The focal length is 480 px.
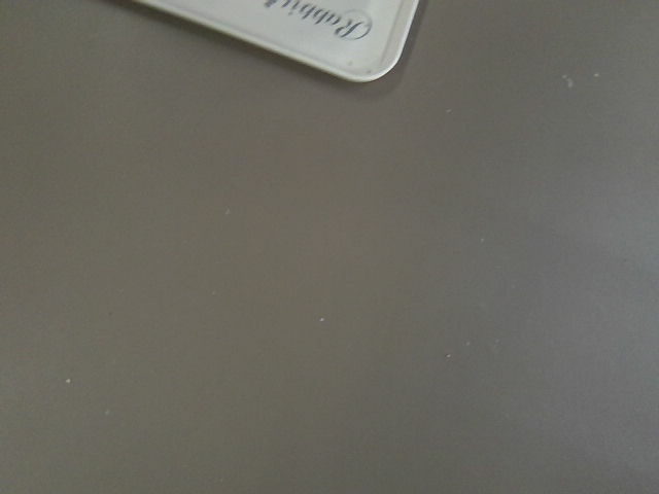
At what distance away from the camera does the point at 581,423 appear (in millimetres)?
336

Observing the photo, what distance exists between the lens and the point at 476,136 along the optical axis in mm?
335
